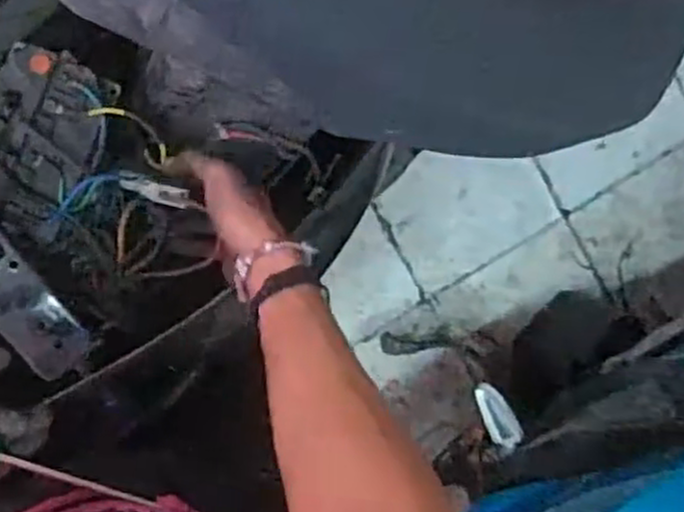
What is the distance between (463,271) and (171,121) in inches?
37.69

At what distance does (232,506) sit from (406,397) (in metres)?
0.97

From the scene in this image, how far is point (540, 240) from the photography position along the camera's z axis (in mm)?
1561

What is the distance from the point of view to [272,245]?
56.7 cm

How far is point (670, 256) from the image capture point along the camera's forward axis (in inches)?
64.32

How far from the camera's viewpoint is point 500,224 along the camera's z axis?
154.2 cm

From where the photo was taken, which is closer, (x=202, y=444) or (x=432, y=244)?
(x=202, y=444)

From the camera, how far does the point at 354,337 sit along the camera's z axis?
1501mm

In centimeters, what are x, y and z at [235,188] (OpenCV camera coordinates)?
(-8.5, -5.2, 58.0)

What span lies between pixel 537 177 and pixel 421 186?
0.22 m

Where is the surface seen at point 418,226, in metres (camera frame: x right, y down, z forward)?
(0.130, -0.056, 1.507)

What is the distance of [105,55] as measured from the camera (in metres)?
0.74

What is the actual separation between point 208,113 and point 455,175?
2.998 feet

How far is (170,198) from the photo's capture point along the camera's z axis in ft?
2.18

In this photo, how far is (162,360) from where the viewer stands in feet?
2.04

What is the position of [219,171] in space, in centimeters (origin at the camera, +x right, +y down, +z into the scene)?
(-9.7, -6.5, 58.0)

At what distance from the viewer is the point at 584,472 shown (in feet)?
3.49

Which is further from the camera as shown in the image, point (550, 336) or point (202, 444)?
point (550, 336)

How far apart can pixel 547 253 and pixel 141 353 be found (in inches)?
43.27

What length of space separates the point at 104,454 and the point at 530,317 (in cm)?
112.2
